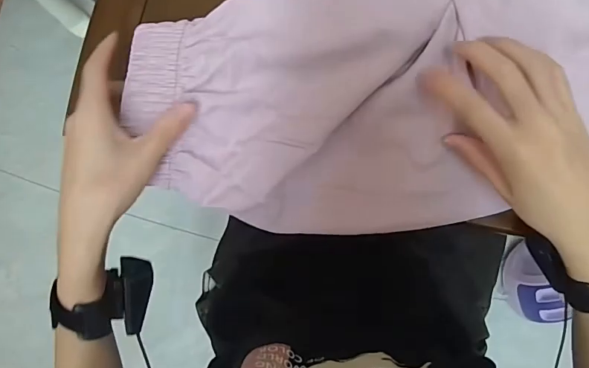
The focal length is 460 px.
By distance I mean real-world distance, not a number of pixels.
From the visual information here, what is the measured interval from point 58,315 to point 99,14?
28.2cm

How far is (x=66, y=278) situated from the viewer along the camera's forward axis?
12.30 inches

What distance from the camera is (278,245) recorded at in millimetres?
548

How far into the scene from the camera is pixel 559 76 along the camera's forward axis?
0.28 meters

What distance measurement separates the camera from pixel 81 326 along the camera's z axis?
1.060ft

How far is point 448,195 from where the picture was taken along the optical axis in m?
0.37

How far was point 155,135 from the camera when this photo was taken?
33.8cm

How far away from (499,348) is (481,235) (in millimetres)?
708

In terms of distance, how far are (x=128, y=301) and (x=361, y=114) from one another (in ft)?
0.81

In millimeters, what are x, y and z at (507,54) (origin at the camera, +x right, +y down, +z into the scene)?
(140, -85, 270)

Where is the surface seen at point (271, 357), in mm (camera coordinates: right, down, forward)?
(-23, 147, 368)

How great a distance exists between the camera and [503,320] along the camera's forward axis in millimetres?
1079

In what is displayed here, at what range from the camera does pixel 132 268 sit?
0.36m

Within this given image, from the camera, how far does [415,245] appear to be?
1.710 feet

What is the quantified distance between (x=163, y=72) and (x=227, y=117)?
66 mm

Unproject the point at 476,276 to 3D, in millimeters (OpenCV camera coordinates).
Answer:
(233, 124, 551)
